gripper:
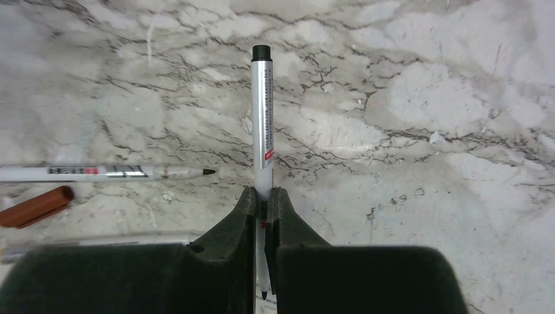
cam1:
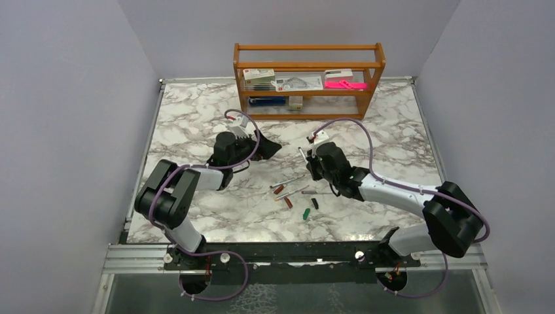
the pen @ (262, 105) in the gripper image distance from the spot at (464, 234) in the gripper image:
6.4 inches.
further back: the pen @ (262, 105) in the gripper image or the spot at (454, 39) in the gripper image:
The spot at (454, 39) in the gripper image.
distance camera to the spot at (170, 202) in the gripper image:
7.1 inches.
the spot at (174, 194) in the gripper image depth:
7.1 inches.
